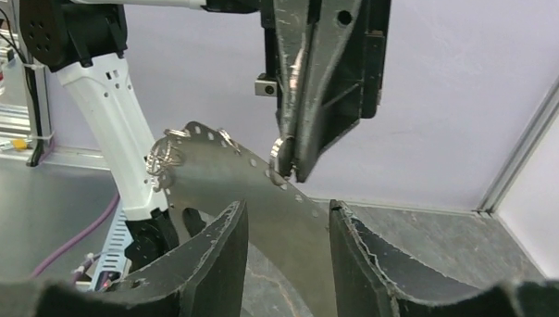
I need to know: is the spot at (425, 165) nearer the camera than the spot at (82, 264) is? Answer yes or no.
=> no
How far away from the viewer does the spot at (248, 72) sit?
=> about 75.7cm
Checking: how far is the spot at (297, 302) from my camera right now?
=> about 61.1cm
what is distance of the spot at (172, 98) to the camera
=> about 77.6cm
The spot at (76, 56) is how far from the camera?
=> about 42.5cm
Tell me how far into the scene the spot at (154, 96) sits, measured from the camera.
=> about 77.0cm
